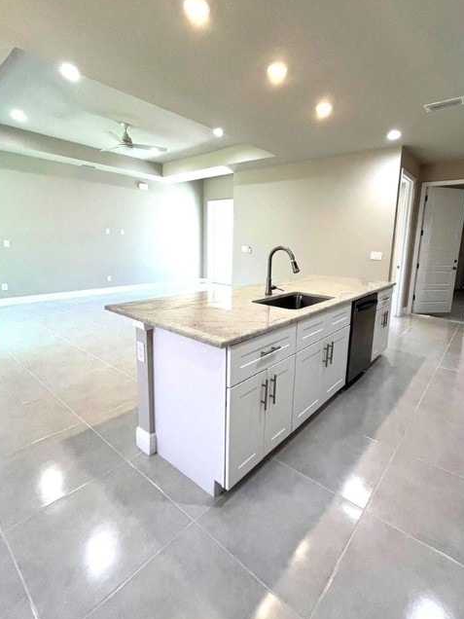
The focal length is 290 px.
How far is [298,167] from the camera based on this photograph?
5012 millimetres

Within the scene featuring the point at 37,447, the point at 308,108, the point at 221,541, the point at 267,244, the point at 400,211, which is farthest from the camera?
the point at 267,244

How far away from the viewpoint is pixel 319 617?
3.72 ft

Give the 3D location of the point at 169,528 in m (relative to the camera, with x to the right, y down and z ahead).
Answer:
(-0.29, 1.02, 1.47)

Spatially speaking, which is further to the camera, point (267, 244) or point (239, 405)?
point (267, 244)

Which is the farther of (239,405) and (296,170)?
(296,170)

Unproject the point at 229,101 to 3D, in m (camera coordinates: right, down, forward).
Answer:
(-0.02, -2.10, 2.84)

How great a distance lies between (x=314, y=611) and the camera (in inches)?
45.4

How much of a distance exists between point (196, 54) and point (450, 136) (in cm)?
340

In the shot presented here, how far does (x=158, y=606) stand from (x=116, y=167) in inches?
266

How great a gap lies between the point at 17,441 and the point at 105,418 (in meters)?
0.54

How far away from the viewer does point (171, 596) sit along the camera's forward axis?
121 centimetres

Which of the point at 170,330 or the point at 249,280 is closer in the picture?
the point at 170,330

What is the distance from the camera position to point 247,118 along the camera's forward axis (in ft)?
10.6

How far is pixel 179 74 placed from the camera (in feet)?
7.76

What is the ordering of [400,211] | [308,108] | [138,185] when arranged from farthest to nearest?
[138,185] → [400,211] → [308,108]

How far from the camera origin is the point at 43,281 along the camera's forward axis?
599 centimetres

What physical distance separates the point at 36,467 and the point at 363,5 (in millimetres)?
3330

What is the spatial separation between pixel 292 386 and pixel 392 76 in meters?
2.59

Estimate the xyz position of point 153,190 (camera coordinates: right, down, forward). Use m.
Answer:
(-1.97, -3.03, 7.30)

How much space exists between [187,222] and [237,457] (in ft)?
24.5

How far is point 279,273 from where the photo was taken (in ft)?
18.9

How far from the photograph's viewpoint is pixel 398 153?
393cm
